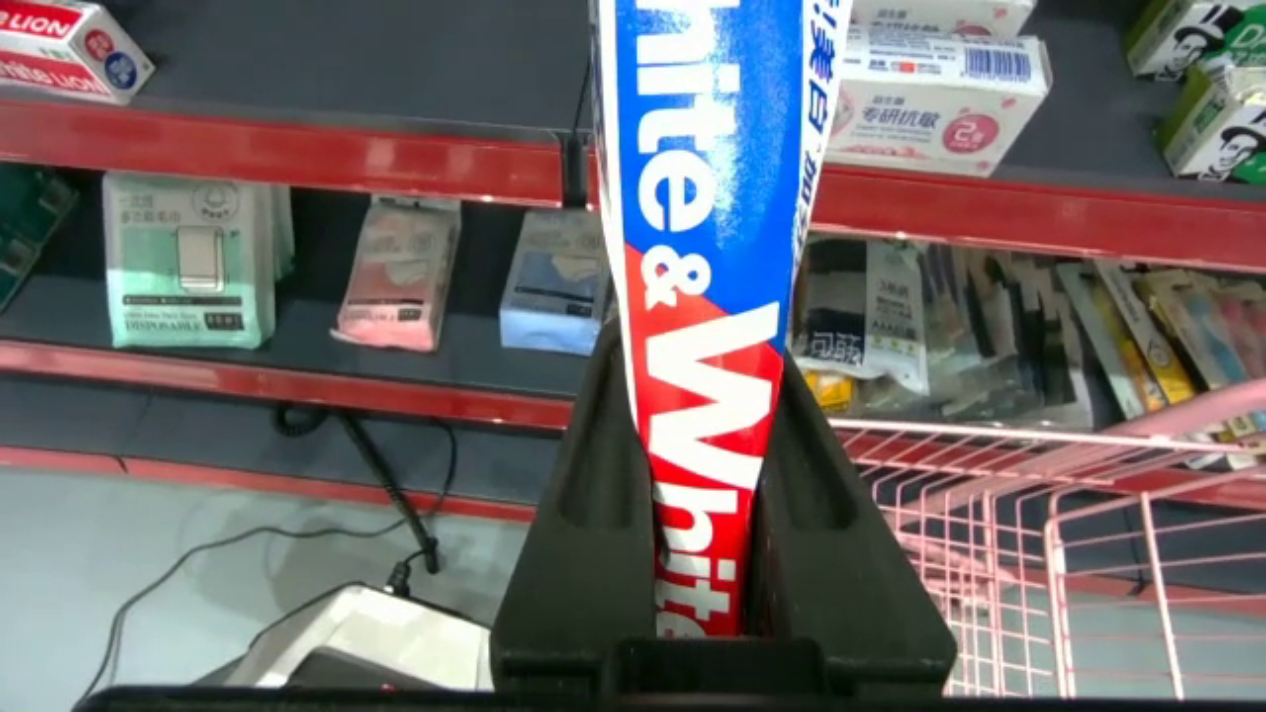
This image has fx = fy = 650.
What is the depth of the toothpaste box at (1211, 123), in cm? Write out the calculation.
Physical span ~ 5.5 cm
Opposite edges: (1211, 72), (1211, 180)
Apparent span = 180 - 72 = 108 px
Depth = focal length * physical span / apparent span = 650 * 5.5 / 108 = 33.1 cm
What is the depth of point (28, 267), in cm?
80.4
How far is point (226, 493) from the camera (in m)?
1.210
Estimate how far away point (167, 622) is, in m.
1.143
